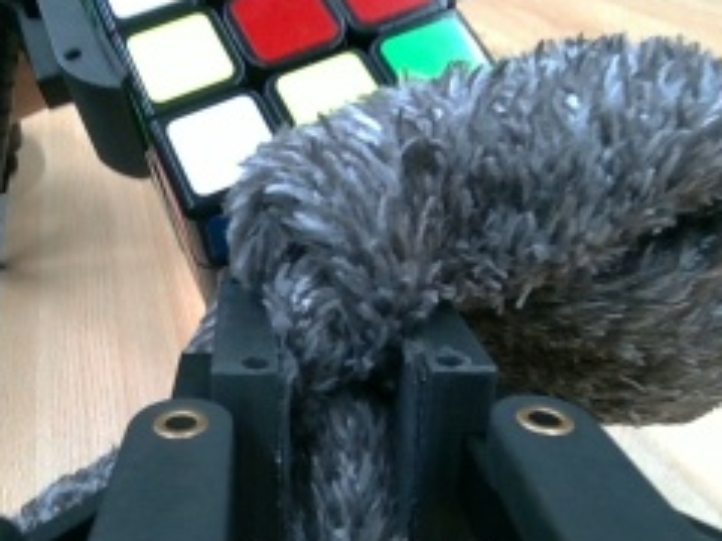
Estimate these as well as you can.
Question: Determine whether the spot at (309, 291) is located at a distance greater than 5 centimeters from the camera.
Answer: Yes.

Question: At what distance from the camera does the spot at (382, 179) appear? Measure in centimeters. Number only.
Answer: 8.0

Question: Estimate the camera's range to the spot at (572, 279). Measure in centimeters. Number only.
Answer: 9.5

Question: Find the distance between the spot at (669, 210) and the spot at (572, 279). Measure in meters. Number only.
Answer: 0.015

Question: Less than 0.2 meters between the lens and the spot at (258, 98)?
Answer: Yes.

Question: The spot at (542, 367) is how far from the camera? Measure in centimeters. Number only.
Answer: 10.6

